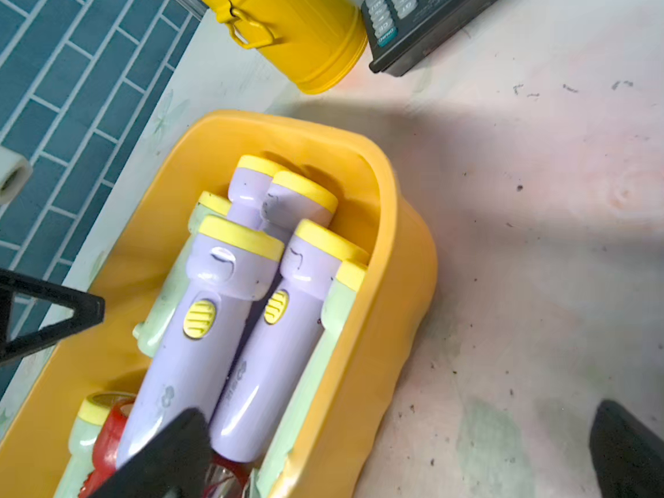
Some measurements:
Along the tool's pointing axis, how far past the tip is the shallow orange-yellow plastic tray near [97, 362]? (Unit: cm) 13.0
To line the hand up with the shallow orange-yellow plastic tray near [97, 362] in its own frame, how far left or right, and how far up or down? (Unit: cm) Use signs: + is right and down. [-20.4, 12.8]
